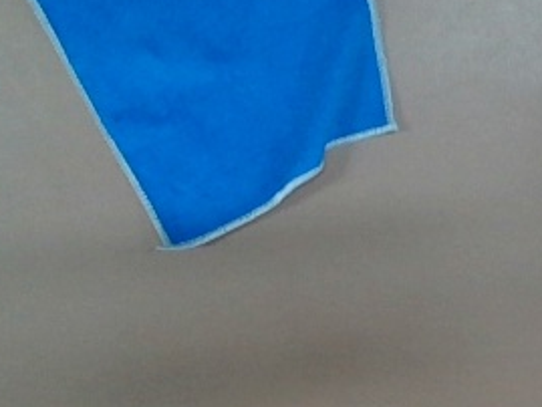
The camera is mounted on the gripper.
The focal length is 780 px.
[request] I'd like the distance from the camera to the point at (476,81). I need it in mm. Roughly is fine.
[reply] 585 millimeters
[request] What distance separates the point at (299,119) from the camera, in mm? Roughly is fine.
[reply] 615 millimeters
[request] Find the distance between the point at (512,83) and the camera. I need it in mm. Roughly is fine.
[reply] 580 millimeters
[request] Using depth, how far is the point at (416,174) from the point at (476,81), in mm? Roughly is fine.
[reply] 84 millimeters
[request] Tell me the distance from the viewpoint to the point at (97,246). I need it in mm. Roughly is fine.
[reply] 666 millimeters
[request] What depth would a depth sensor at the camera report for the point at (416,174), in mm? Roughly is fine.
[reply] 604 millimeters
